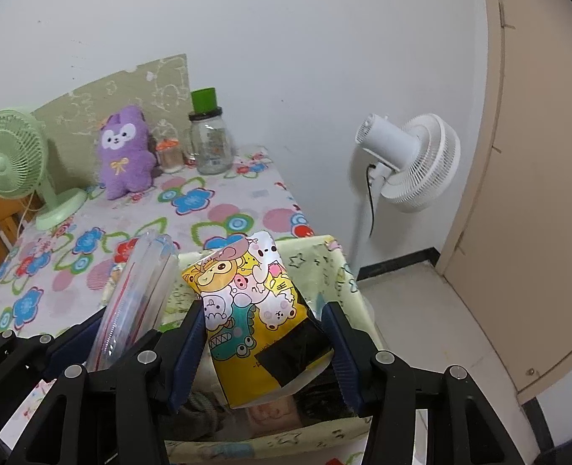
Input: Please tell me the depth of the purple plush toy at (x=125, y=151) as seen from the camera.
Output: roughly 473 mm
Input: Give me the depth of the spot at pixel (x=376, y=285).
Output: roughly 1215 mm
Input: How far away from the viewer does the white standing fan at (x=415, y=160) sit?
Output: roughly 582 mm
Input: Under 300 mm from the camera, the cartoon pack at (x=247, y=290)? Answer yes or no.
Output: yes
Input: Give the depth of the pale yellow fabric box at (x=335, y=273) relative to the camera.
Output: roughly 194 mm
